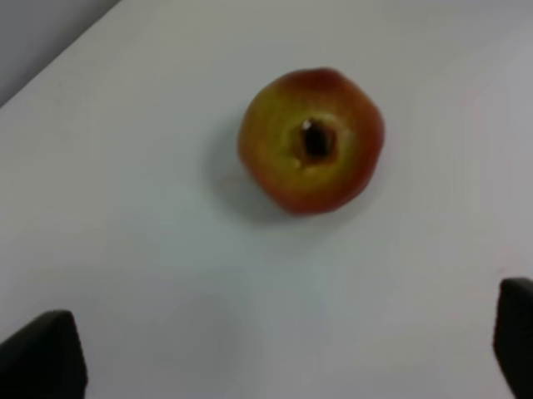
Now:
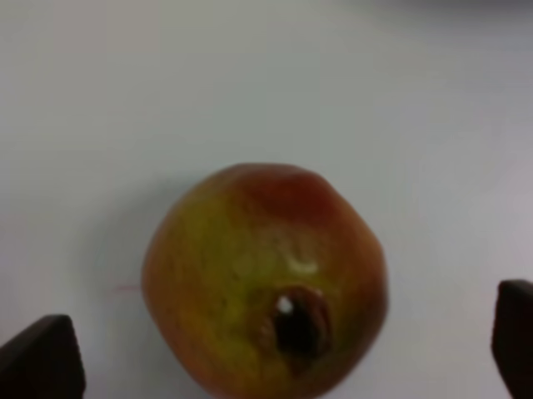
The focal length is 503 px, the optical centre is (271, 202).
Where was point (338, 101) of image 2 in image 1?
[365, 68]
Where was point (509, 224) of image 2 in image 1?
[492, 127]
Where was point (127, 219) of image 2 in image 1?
[240, 165]
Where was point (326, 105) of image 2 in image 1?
[357, 72]
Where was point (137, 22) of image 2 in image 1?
[232, 45]
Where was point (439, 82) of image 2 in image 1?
[432, 42]
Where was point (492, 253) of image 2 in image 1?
[483, 148]
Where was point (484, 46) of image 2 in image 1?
[460, 12]
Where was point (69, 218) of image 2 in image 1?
[206, 170]
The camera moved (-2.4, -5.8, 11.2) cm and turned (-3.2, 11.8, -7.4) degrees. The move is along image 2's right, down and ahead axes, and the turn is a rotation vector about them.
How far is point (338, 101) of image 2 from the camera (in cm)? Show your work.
Same point in image 1: (365, 68)
Lens distortion: small
With the camera's turn undone = (365, 68) rotated by (3.2, -11.8, 7.4) degrees = (279, 47)
Disparity in x = 279 - 338 = -59 px
Pixels from centre = 279 - 271 = 8 px
Depth = (focal length × move right - pixels from centre × move ahead) / disparity = (503 × (-2.4) - 8 × 11.2) / (-59) = (-1207.2 - 89.6) / (-59) = -1296.8 / (-59) = 22.0 cm
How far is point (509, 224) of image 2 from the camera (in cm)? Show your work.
Same point in image 1: (492, 127)
Lens distortion: small
With the camera's turn undone = (492, 127) rotated by (3.2, -11.8, 7.4) degrees = (388, 125)
Disparity in x = 388 - 509 = -121 px
Pixels from centre = 388 - 271 = 117 px
Depth = (focal length × move right - pixels from centre × move ahead) / disparity = (503 × (-2.4) - 117 × 11.2) / (-121) = (-1207.2 - 1310.4) / (-121) = -2517.6 / (-121) = 20.8 cm
